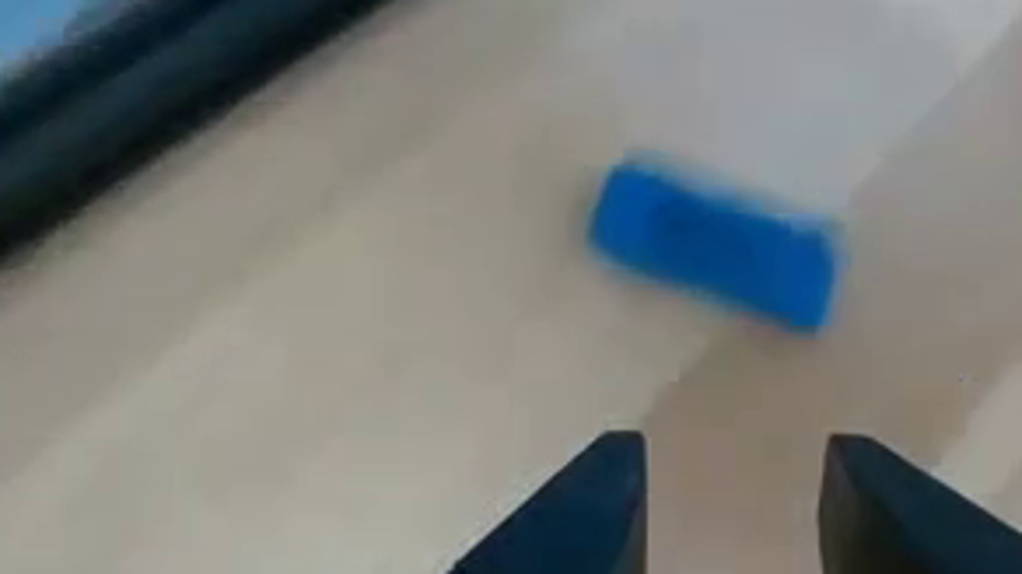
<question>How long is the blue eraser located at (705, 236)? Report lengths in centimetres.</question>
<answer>The actual length of the blue eraser located at (705, 236) is close to 4.9 centimetres.</answer>
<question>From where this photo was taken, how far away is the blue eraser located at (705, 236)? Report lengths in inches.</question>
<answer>The camera is separated from the blue eraser located at (705, 236) by 8.8 inches.</answer>
